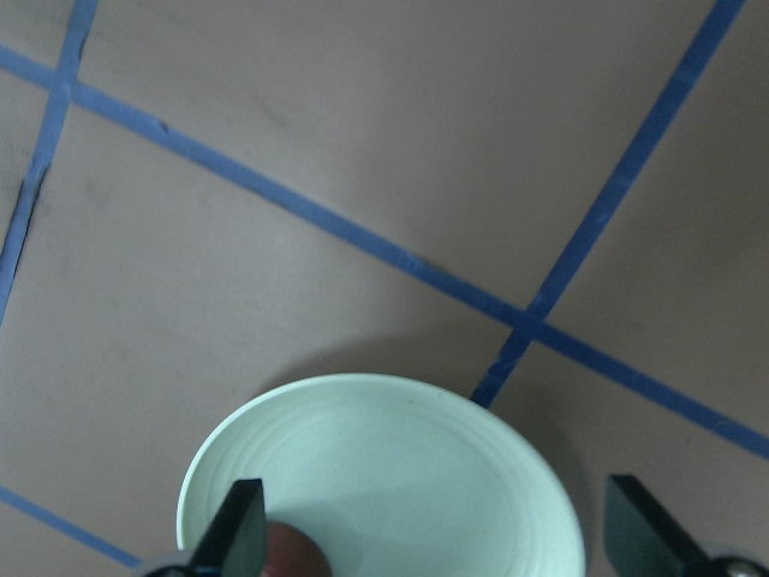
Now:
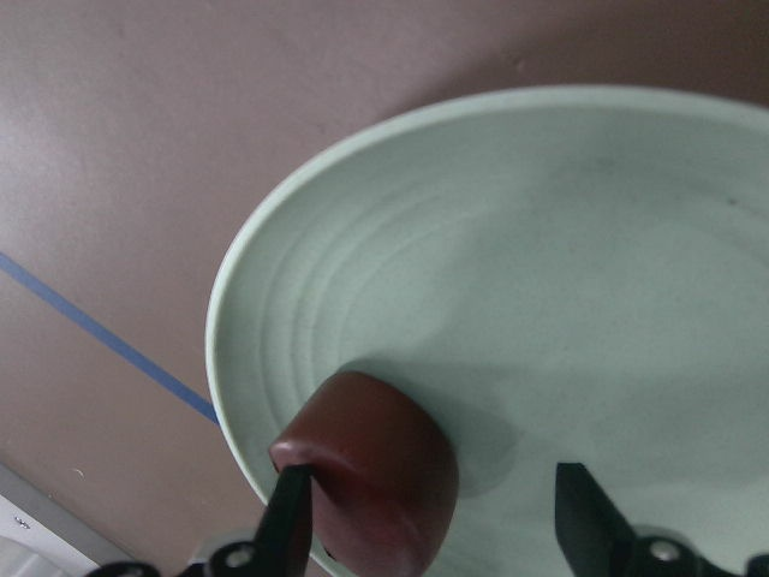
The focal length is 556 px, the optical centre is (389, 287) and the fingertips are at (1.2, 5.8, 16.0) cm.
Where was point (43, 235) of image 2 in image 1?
[33, 468]
